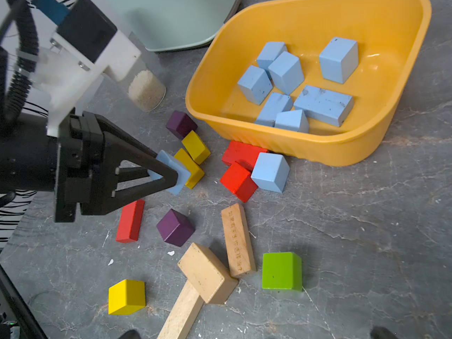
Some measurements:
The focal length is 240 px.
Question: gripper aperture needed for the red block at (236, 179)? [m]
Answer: 0.039

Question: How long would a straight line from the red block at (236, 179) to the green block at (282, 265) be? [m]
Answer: 0.107

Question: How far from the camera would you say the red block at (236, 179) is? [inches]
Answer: 10.5

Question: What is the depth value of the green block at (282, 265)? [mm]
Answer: 209

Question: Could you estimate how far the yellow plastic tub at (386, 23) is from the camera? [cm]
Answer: 23.4

